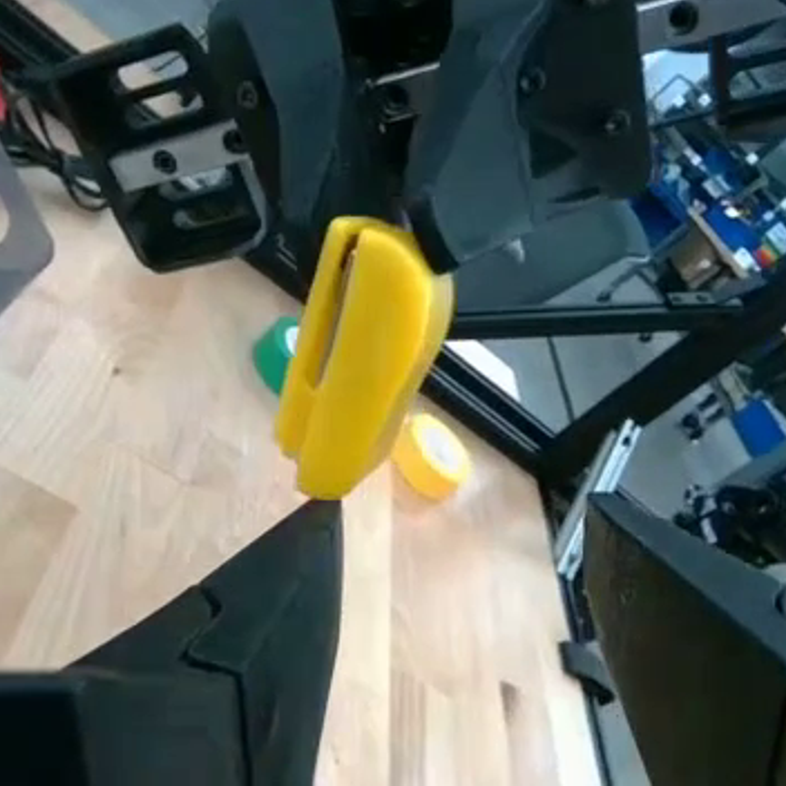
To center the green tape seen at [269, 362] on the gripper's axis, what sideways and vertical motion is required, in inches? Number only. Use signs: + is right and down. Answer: (-3.6, 3.5)
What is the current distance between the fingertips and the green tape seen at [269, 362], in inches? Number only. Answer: 14.9
